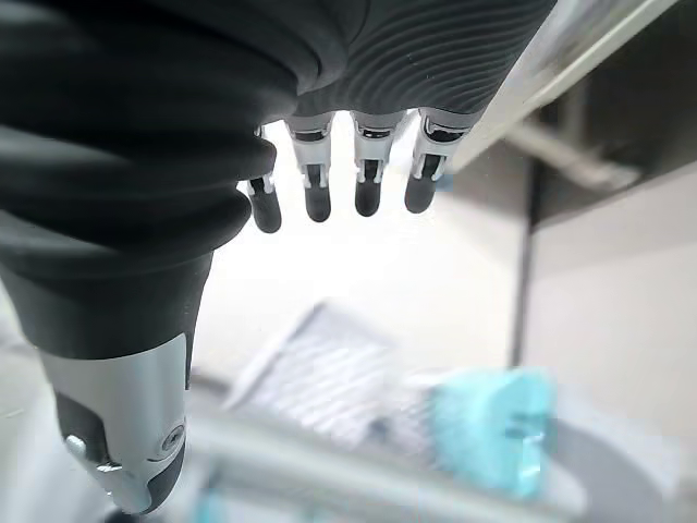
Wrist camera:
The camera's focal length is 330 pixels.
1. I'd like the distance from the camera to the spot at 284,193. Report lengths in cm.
101.7 centimeters
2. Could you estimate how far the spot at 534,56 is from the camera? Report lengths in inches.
25.9 inches
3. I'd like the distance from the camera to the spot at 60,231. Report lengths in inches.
2.2 inches
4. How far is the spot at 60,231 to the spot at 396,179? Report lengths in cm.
112.9 centimeters
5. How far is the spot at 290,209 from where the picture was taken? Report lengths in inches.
39.8 inches
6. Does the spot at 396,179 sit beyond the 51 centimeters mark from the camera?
yes
